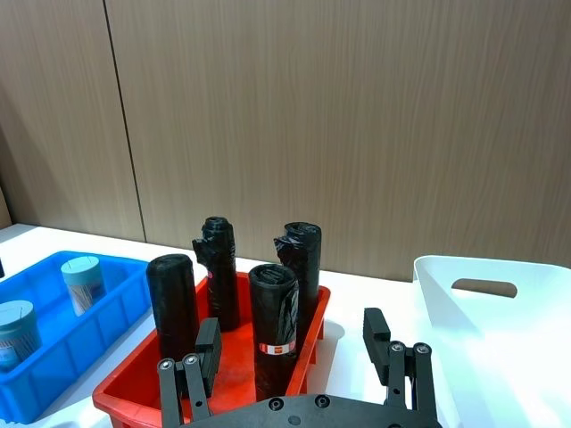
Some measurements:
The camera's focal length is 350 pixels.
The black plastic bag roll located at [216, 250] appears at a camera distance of 17.3 in.
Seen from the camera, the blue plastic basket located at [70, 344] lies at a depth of 15.6 in.
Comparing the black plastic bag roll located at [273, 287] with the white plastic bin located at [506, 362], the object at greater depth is the white plastic bin.
